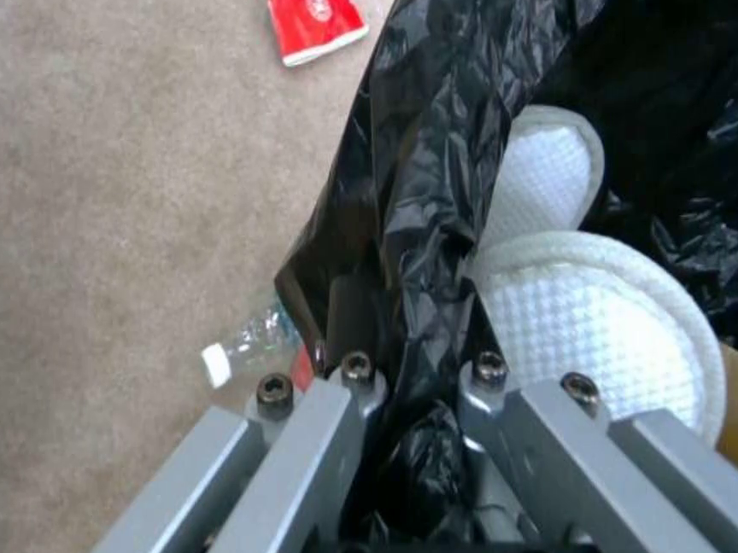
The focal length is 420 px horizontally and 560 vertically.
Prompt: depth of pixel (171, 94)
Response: ~497 mm.

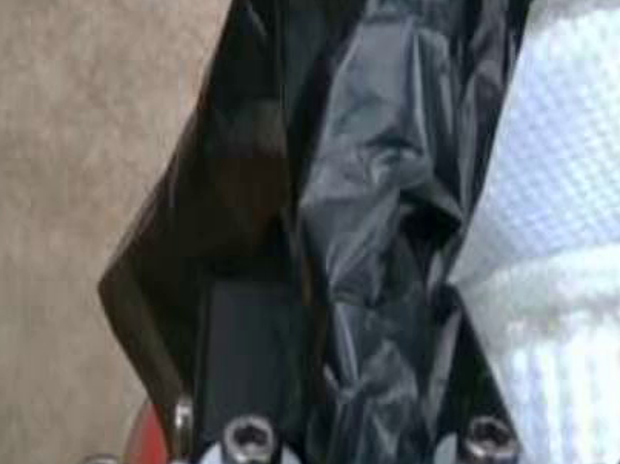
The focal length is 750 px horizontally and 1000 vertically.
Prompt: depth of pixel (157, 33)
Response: ~642 mm.

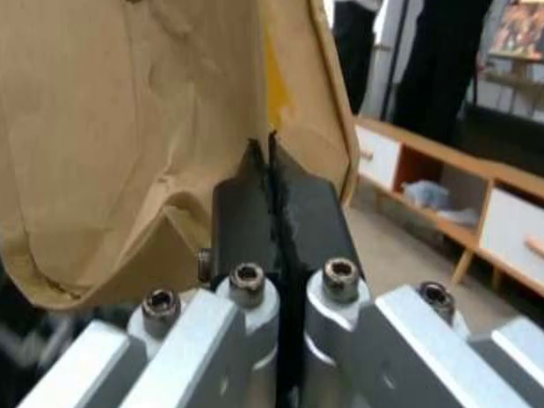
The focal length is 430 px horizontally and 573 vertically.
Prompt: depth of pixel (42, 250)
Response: ~151 mm.

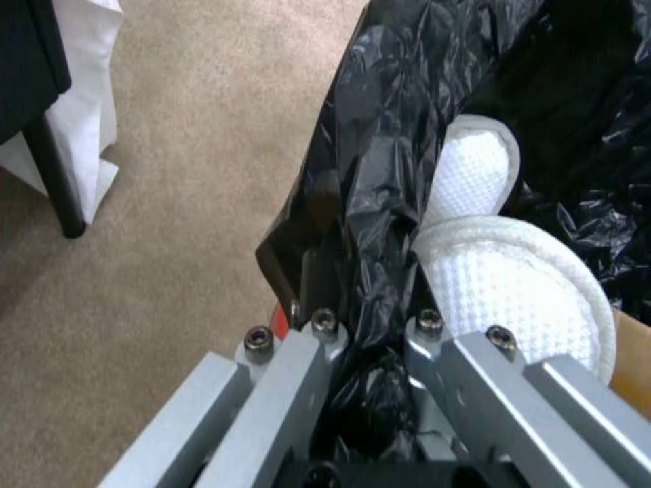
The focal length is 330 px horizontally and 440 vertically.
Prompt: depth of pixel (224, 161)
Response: ~593 mm.

